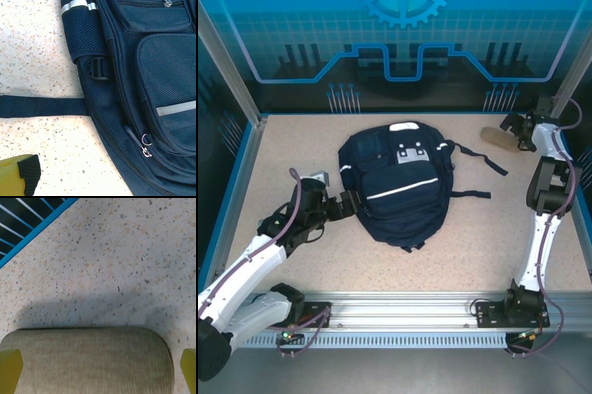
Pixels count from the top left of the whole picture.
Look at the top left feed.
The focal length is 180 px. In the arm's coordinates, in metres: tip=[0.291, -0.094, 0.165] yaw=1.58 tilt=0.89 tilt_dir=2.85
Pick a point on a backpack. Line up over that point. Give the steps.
Backpack: at (183, 80)
Going straight down, the gripper lands at: (84, 168)
Error right in the picture: about 0.111 m
Error up in the picture: about 0.107 m
Picture right, in the arm's axes = (cos(yaw), sin(yaw)) = (cos(1.58), sin(1.58)) = (-0.009, 1.000)
Picture up, in the arm's axes = (-sin(yaw), cos(yaw)) = (-1.000, -0.009)
Move = error right * picture right + error up * picture up = 0.111 * (-0.009, 1.000) + 0.107 * (-1.000, -0.009) = (-0.108, 0.110) m
New position = tip + move = (0.291, -0.094) + (-0.108, 0.110) = (0.183, 0.016) m
Length of the move = sqrt((-0.108)^2 + 0.110^2) = 0.154 m
Lined up to begin with (within 0.02 m)? 0.154 >= 0.02, so no
